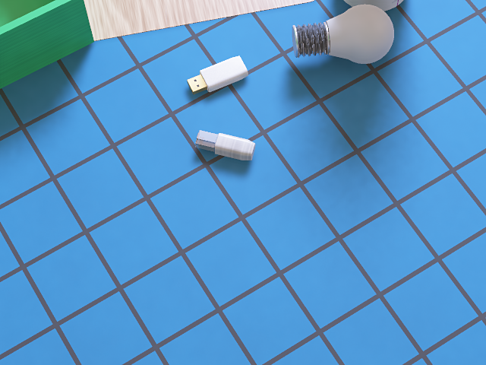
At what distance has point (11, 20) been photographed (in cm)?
83.7

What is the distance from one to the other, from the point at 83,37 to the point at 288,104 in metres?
0.168

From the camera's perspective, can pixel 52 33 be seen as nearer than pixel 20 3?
Yes

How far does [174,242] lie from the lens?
75.8 cm

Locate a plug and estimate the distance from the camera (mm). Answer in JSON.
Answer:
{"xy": [219, 75], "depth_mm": 806}

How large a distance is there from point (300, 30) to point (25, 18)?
0.673ft

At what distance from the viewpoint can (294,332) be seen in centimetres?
72.8

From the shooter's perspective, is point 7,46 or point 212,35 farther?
point 212,35

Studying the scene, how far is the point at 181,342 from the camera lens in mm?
726

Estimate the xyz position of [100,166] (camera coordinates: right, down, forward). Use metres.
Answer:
(-0.107, -0.012, 0.784)

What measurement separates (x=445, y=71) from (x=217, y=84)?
178mm

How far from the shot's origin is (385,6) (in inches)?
32.62

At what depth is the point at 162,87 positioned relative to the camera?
0.813m

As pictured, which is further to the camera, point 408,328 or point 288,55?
point 288,55

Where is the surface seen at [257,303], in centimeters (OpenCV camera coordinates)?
(1.0, 8.5, 73.8)

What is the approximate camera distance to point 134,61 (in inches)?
32.43

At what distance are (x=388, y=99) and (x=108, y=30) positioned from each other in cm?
22.9

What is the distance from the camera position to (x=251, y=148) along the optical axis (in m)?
0.777
